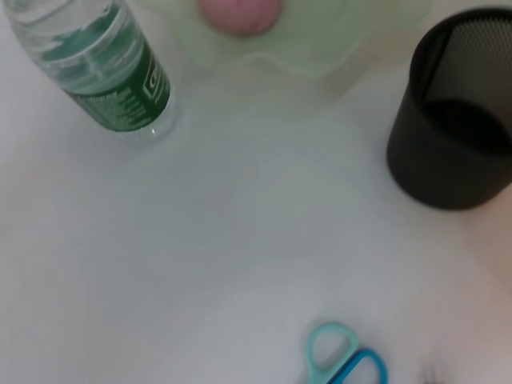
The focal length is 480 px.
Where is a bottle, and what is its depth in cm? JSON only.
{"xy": [105, 67], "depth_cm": 26.8}
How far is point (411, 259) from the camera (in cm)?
30.5
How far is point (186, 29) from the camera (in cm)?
38.4
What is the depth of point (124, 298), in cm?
32.2
